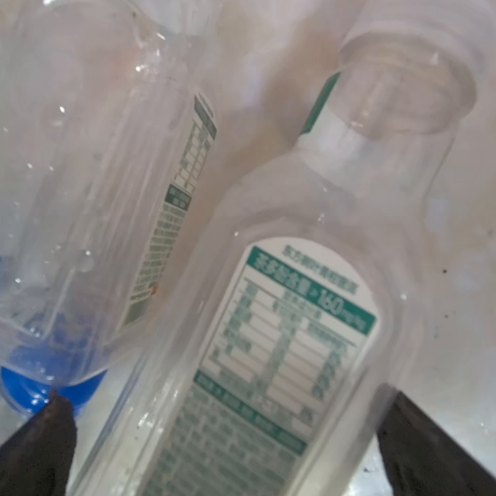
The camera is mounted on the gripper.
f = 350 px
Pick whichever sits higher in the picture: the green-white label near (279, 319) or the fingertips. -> The green-white label near (279, 319).
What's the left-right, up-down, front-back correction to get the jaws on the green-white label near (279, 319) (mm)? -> Right 13 mm, up 34 mm, back 4 mm.
